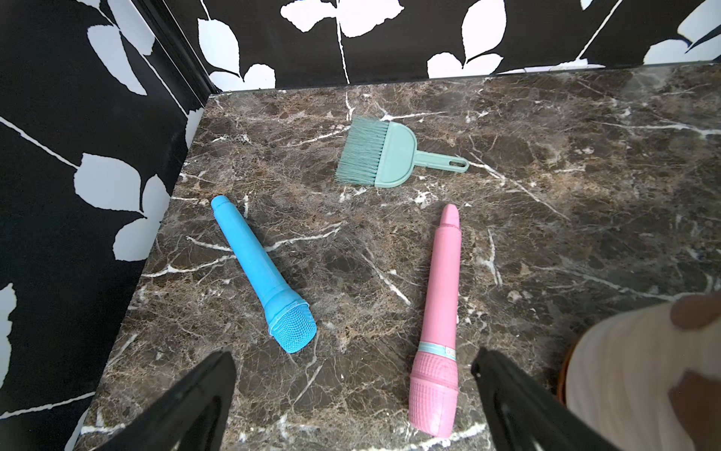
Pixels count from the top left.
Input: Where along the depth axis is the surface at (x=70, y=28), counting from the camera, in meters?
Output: Looks like 0.305 meters.
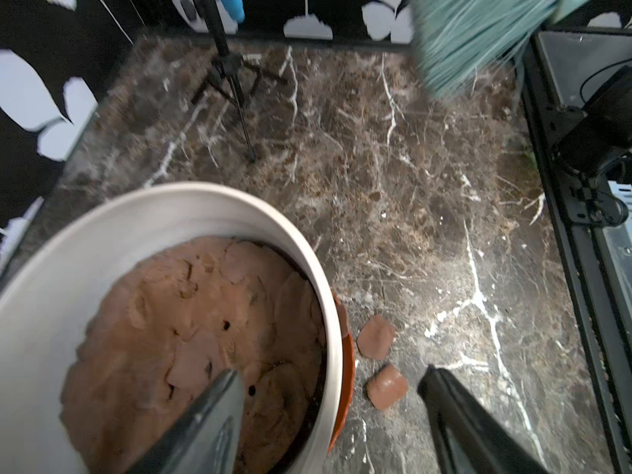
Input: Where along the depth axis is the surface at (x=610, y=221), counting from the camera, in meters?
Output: Looks like 0.320 meters.
